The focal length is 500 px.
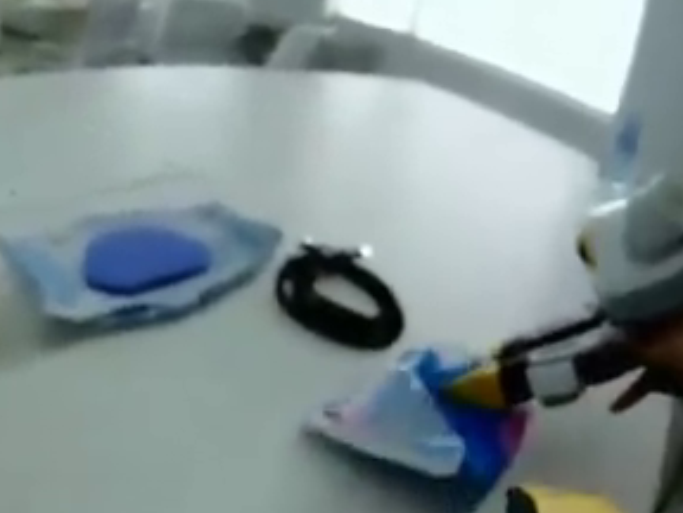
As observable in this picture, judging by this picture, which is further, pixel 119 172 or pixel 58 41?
pixel 58 41

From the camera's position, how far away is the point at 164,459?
0.23 metres

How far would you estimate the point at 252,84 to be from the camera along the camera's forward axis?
1.12 meters

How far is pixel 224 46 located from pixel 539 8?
5.350 ft

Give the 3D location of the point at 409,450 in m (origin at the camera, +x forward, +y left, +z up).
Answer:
(0.270, -0.042, -0.107)

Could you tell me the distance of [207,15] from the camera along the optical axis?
91.89 inches

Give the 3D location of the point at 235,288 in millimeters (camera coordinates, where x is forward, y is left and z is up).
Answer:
(389, 82, -25)

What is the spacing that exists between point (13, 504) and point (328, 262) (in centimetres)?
31.8

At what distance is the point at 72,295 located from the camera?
0.30 metres

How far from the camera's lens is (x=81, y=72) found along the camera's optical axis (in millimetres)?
932

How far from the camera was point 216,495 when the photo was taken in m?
0.23

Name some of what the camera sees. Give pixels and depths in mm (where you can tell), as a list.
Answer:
- blue pouch [141, 264]: 357 mm
- coiled black cable [340, 295]
- blue packet [420, 416]: 287 mm
- round white table [155, 509]: 207 mm

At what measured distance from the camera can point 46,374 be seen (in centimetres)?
25.3

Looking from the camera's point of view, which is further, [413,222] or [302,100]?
[302,100]

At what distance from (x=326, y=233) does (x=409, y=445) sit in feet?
0.93

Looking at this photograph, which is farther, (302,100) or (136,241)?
(302,100)

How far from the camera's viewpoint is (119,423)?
244 millimetres

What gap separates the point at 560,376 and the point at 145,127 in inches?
24.90
